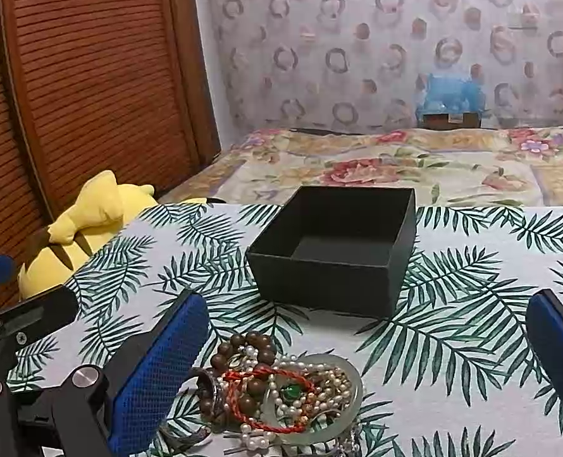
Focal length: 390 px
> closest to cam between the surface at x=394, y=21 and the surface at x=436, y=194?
the surface at x=436, y=194
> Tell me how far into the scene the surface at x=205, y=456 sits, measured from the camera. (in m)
0.24 metres
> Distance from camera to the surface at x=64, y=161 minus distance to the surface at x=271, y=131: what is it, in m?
-0.68 metres
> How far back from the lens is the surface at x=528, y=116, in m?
1.76 metres
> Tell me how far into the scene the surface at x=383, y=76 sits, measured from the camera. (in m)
2.02 metres
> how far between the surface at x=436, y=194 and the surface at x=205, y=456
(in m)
0.98 metres
